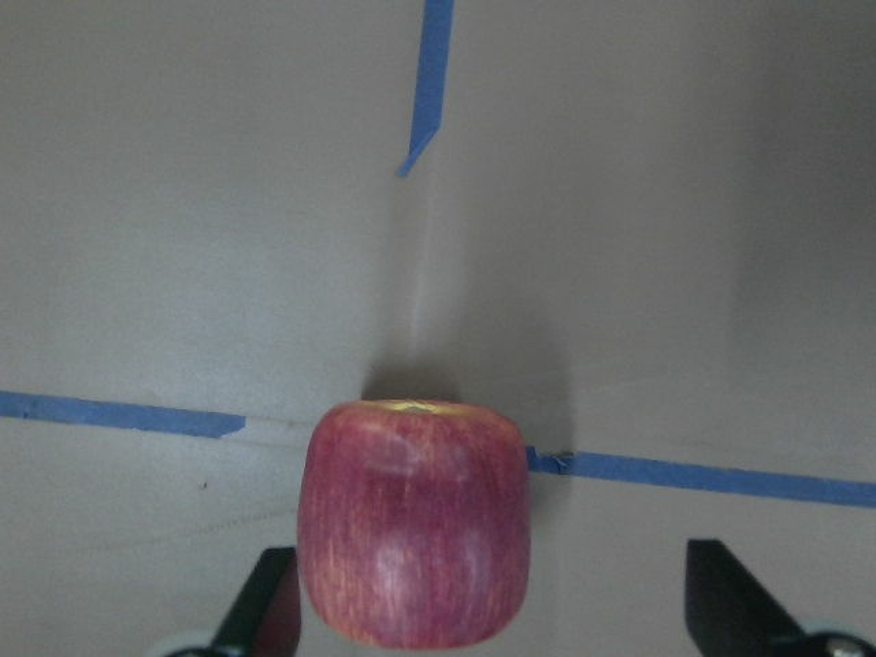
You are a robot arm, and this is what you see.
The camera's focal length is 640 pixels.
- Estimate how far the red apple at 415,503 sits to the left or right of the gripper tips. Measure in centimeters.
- 1.9 centimeters to the left, roughly.
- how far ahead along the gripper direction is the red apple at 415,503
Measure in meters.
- 0.017 meters forward.
